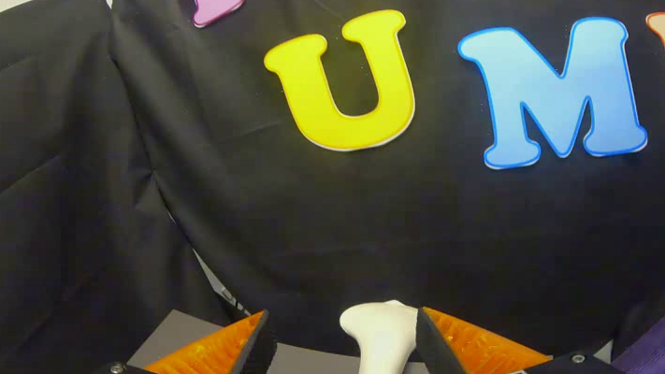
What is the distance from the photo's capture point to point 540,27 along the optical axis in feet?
1.20

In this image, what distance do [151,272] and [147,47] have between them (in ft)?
2.48

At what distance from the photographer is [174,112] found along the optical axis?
734 millimetres

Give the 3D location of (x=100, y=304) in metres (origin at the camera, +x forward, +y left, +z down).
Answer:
(0.644, 0.685, 0.396)

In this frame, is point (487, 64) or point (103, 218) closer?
point (487, 64)

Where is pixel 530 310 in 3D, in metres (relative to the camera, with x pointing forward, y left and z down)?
(0.621, -0.519, 0.376)

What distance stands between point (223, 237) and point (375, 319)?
0.66 m

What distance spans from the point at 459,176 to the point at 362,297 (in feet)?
1.49

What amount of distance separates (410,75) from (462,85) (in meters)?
0.10

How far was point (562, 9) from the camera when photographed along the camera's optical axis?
324mm

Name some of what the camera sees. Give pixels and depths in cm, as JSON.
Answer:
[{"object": "white garment steamer", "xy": [377, 370], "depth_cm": 24.5}]

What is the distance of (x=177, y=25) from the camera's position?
621 mm

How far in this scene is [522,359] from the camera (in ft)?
0.25

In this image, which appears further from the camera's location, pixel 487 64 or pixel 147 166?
pixel 147 166

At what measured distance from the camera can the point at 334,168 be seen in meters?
0.69

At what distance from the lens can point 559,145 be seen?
1.478 ft

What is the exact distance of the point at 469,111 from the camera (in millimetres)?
513

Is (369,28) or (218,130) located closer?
(369,28)
